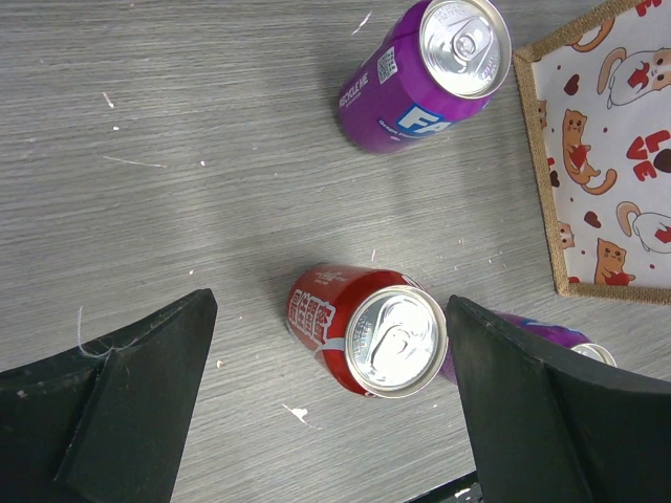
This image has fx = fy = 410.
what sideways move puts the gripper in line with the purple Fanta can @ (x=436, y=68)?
Approximately 0.051 m to the right.
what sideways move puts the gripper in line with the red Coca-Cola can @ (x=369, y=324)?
Approximately 0.018 m to the right.
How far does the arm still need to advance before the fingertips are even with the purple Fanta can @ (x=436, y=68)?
0.115 m along the approach axis.
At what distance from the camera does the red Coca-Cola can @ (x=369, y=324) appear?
0.189 m from the camera.
